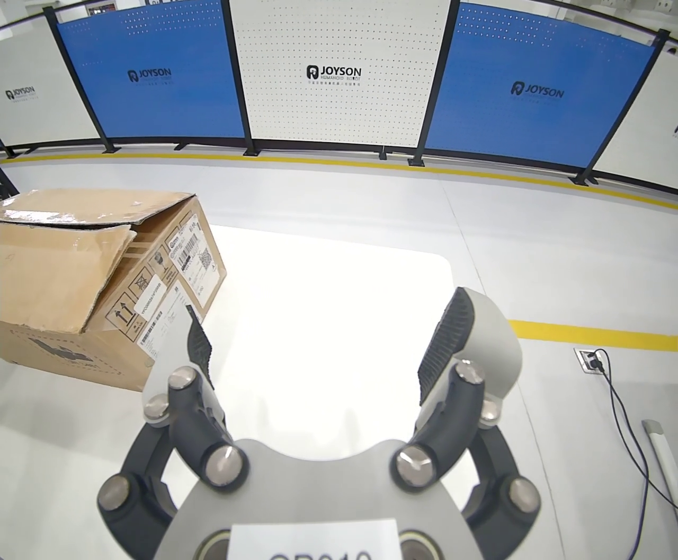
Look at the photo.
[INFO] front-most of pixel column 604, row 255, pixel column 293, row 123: Pixel column 604, row 255
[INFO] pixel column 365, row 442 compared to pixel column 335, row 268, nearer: Pixel column 365, row 442
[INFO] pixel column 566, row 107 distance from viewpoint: 1.82 m
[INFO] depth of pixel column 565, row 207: 1.82 m
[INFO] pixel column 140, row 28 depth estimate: 1.70 m
